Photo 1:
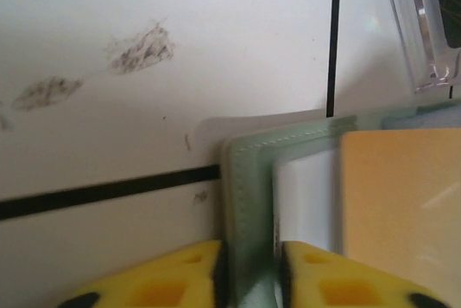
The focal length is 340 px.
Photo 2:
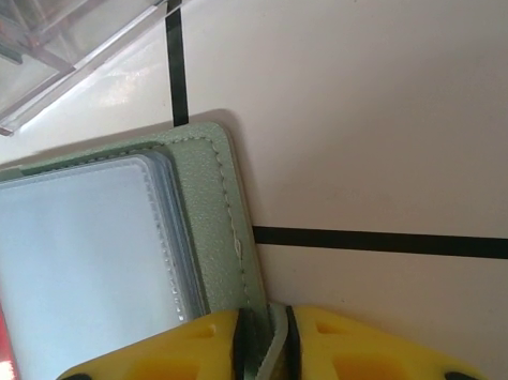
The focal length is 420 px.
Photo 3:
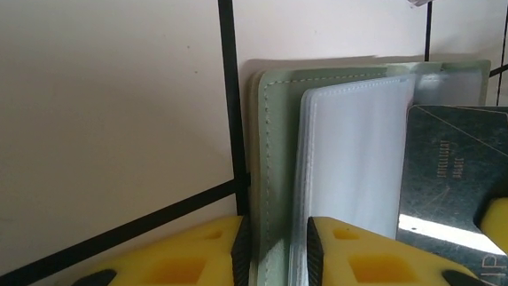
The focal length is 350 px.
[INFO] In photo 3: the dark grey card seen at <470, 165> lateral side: right
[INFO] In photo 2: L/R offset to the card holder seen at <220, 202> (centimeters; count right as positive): -1
